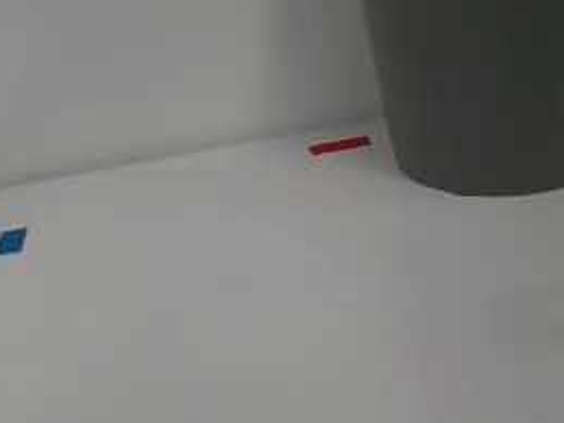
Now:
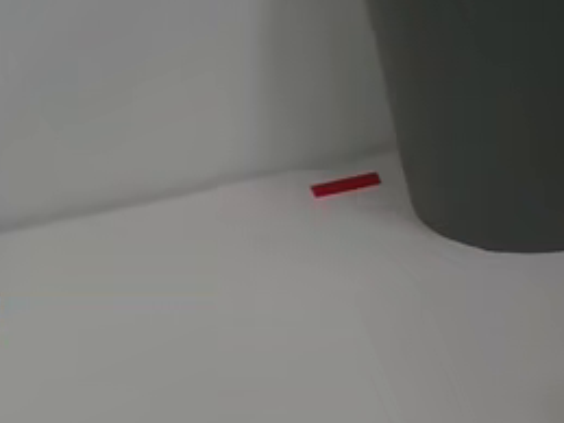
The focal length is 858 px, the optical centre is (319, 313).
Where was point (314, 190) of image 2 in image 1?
[311, 150]
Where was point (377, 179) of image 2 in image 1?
[367, 141]
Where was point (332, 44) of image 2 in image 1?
[331, 20]
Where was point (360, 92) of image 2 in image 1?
[356, 64]
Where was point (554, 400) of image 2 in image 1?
[499, 303]
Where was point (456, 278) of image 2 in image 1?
[428, 215]
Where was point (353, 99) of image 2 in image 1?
[350, 70]
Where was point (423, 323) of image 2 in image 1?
[395, 248]
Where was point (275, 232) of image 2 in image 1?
[274, 180]
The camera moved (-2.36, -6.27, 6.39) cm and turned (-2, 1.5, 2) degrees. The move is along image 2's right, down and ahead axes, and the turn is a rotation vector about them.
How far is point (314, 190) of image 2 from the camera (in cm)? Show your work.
In image 1: (311, 150)
Lens distortion: small
Without the rotation = (311, 150) rotated by (2, -1.5, -2) degrees = (282, 119)
Shift in y = 119 − 190 = -71 px
Pixels from centre = 119 − 313 = -194 px
Depth = (focal length × move down − pixels from centre × move ahead) / shift = (858 × (-6.27) − (-194) × 6.39) / (-71) = (-5379.66 − (-1239.66)) / (-71) = -4140 / (-71) = 58.3 cm
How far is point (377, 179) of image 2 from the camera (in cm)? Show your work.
In image 1: (367, 141)
Lens distortion: small
Without the rotation = (367, 141) rotated by (2, -1.5, -2) degrees = (338, 109)
Shift in y = 109 − 179 = -70 px
Pixels from centre = 109 − 313 = -204 px
Depth = (focal length × move down − pixels from centre × move ahead) / shift = (858 × (-6.27) − (-204) × 6.39) / (-70) = (-5379.66 − (-1303.56)) / (-70) = -4076.1 / (-70) = 58.2 cm
